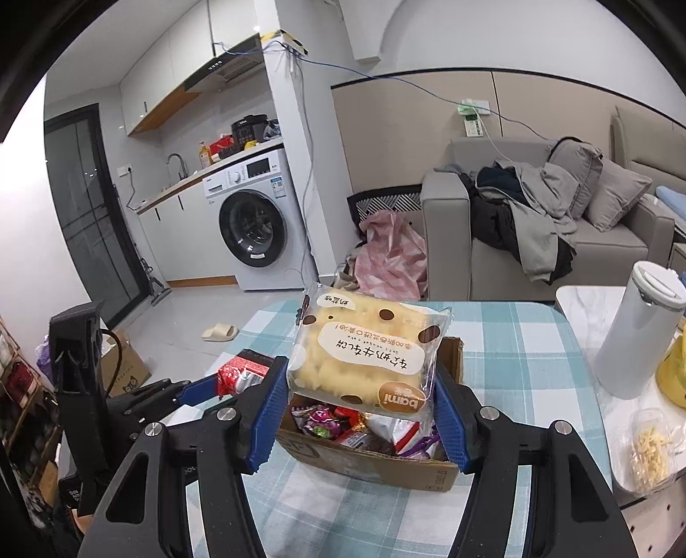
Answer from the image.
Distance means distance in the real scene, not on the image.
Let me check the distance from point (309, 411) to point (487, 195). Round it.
113 centimeters

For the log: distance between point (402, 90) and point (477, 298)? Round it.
134 centimeters

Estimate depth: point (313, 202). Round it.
137 centimeters

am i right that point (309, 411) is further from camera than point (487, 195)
no

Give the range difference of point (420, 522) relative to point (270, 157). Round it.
-108 centimeters

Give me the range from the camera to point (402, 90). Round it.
136 centimeters

